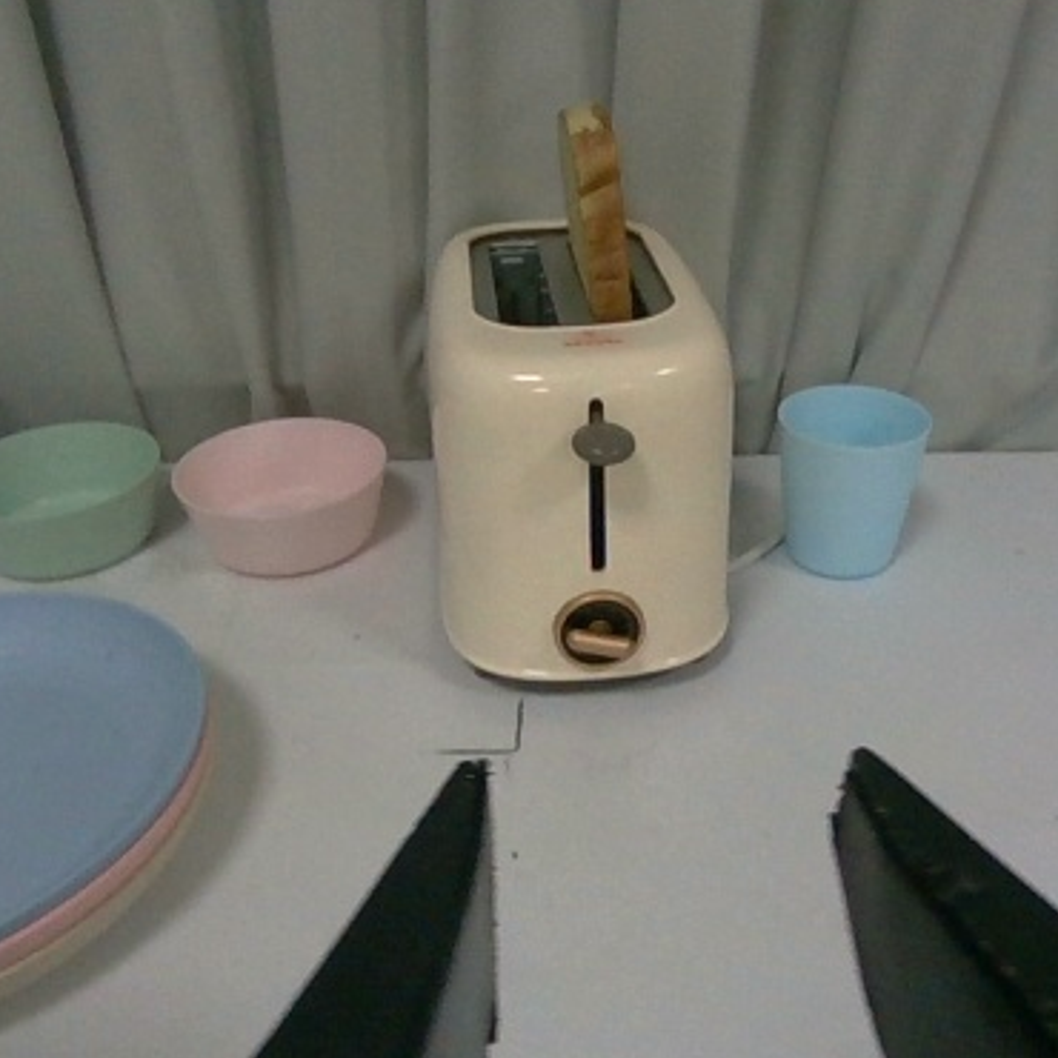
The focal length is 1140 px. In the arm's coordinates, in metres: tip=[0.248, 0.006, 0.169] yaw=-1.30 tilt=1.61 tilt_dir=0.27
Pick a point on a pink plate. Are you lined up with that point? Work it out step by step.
Pink plate: pixel (110, 879)
Where the gripper would land if lowered straight down: below the picture
Offset right in the picture ≈ -0.153 m
Offset up in the picture ≈ 0.201 m
Picture right, in the arm's axes = (cos(yaw), sin(yaw)) = (cos(-1.30), sin(-1.30)) = (0.267, -0.964)
Picture up, in the arm's axes = (-sin(yaw), cos(yaw)) = (0.964, 0.267)
Move = offset right × picture right + offset up × picture up = -0.153 × (0.267, -0.964) + 0.201 × (0.964, 0.267) = (0.153, 0.201) m
Target = tip + move = (0.248, 0.006) + (0.153, 0.201) = (0.401, 0.207) m
Length of the move = √(0.153² + 0.201²) = 0.253 m
Lined up (within 0.02 m)? 0.253 ≥ 0.02, so no
